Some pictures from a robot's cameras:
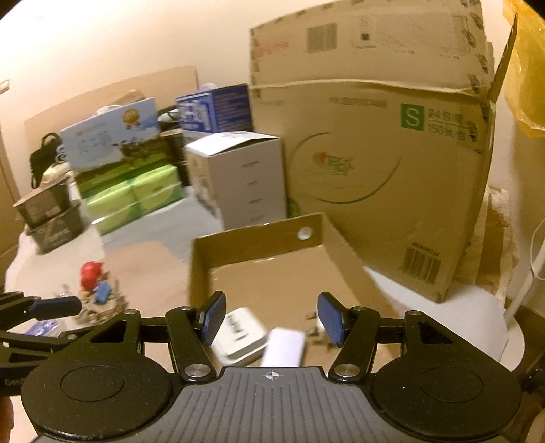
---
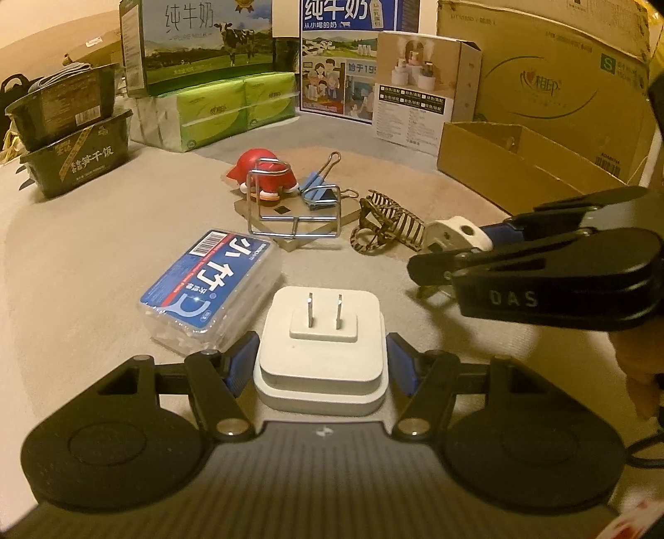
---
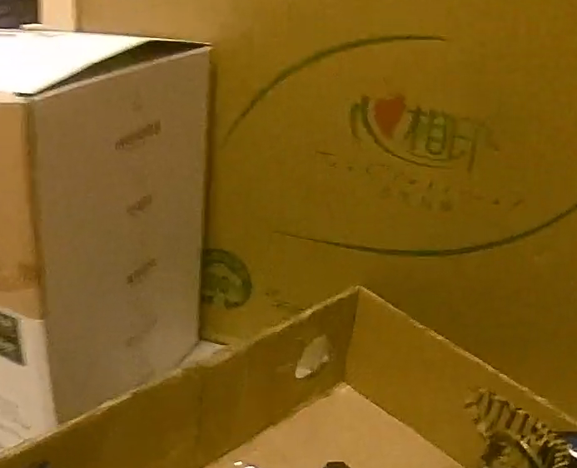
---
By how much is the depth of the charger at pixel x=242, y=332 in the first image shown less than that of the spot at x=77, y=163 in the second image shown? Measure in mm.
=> 64 millimeters
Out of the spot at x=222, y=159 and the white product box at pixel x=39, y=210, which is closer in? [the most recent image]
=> the white product box at pixel x=39, y=210
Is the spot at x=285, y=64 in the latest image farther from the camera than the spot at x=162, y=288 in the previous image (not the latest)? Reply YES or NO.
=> YES
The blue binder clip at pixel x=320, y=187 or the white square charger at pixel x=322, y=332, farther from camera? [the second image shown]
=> the blue binder clip
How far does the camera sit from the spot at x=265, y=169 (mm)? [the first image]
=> approximately 416 millimeters
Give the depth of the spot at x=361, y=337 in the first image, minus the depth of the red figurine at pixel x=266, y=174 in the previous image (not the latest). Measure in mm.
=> -188 millimeters
